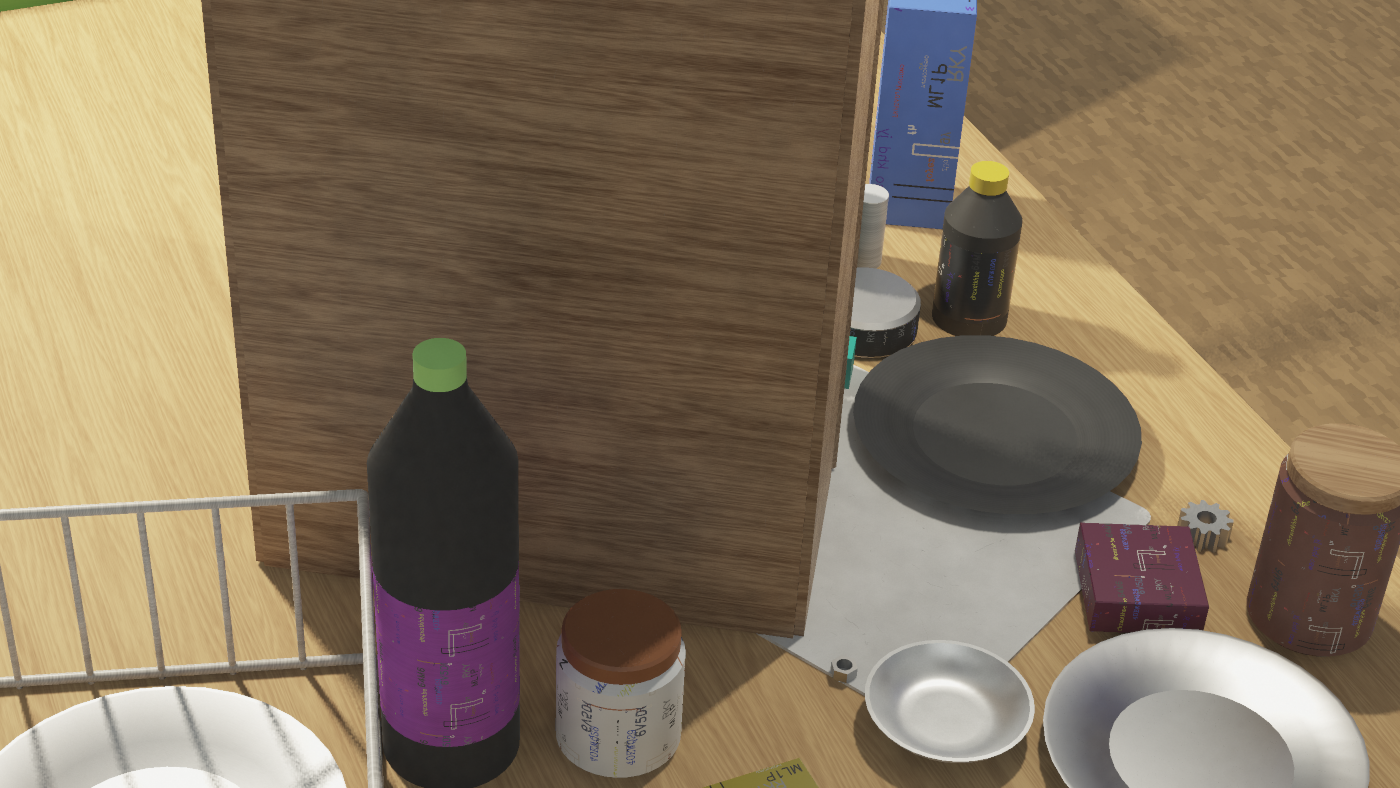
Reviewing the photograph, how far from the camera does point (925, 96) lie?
1913 millimetres

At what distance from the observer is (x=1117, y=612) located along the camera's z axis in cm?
158.4

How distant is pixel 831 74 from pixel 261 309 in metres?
0.411

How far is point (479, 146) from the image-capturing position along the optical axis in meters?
1.376

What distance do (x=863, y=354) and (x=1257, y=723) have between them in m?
0.458

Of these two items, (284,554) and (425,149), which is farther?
(284,554)

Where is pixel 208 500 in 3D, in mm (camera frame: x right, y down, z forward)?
(-306, 66, 1439)

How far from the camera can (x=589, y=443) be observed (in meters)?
1.501

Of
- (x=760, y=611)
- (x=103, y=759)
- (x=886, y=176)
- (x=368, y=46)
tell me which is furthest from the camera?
(x=886, y=176)

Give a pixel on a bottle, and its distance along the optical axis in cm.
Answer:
(978, 255), 181.6 cm

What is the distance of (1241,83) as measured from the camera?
12.728 ft

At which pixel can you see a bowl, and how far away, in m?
(949, 701), 1.530 m

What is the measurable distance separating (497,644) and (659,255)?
255mm

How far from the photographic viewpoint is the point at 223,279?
6.187 ft

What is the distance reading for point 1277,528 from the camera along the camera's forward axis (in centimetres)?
155.3

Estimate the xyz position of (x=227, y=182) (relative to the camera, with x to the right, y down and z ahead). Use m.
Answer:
(-0.291, -0.130, 1.424)

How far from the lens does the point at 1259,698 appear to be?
1544 millimetres

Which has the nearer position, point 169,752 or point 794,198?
point 794,198

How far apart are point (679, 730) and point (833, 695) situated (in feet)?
0.387
